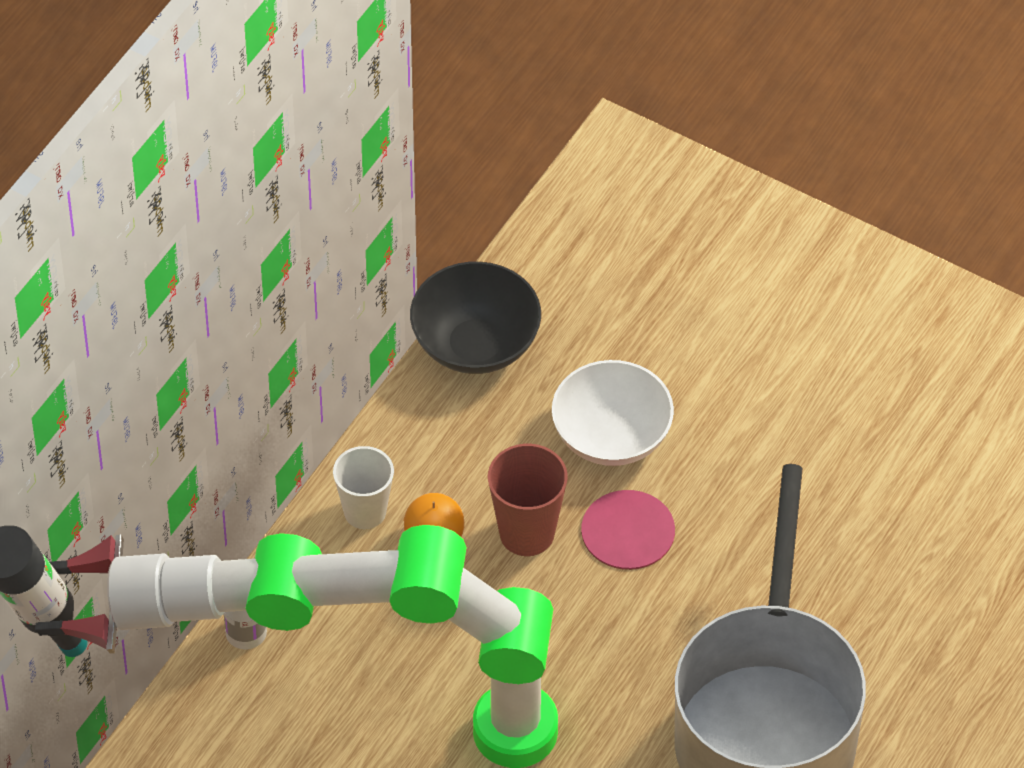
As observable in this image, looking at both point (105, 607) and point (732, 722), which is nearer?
point (732, 722)

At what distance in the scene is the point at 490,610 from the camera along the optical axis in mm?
4803

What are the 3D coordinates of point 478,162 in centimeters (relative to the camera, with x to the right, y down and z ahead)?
(-4.6, -30.2, 641.2)

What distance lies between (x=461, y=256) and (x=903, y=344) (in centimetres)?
113.3

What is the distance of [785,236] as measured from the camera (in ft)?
17.730

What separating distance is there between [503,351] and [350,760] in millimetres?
558

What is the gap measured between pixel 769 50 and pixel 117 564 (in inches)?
76.33

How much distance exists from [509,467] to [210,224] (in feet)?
1.667

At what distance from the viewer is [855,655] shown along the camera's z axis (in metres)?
4.938

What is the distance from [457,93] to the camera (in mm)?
6482

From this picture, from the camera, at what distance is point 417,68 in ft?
21.351

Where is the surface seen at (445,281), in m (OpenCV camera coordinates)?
(-0.075, -0.116, 5.316)

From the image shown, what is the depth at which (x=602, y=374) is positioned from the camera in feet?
17.225

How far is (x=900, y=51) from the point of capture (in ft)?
21.415

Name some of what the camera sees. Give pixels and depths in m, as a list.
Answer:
- cup (364, 485): 5.178 m

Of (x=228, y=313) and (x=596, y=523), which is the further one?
(x=228, y=313)

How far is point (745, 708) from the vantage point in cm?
503.0
